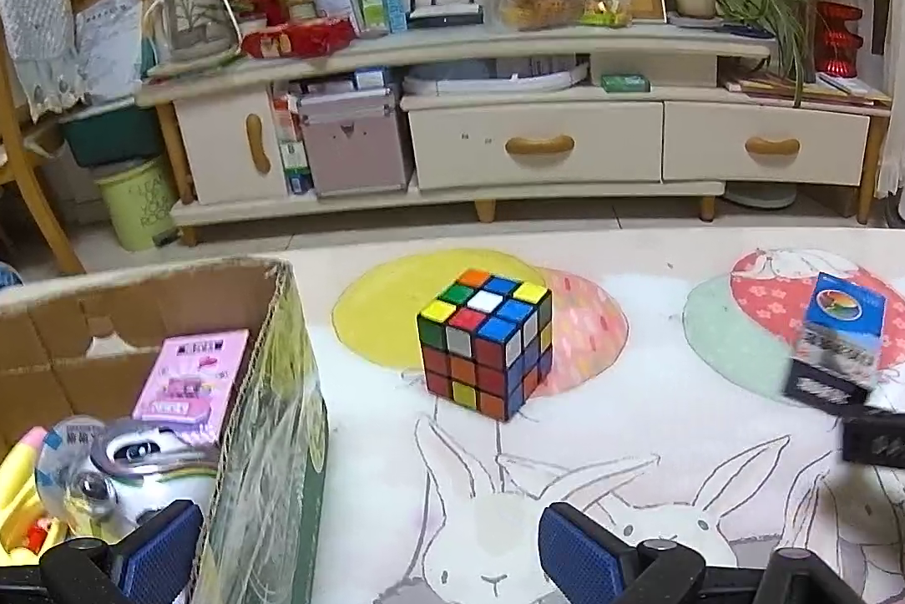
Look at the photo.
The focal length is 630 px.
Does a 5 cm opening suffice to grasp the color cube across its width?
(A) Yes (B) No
B
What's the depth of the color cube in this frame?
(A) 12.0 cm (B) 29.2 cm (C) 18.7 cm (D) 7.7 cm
B
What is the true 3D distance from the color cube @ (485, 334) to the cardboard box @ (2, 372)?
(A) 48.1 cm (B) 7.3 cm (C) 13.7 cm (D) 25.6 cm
D
